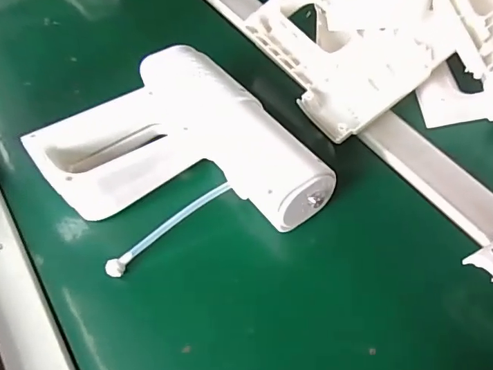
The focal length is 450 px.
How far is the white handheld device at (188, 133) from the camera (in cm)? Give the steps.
Opposite edges: (37, 168), (332, 170)
Actual size ~ 25.0 cm
Apparent size = sqrt((332 - 37)**2 + (170 - 168)**2) = 295 px
Distance from the camera = focal length * actual size / apparent size = 450 * 25.0 / 295 = 38.1 cm
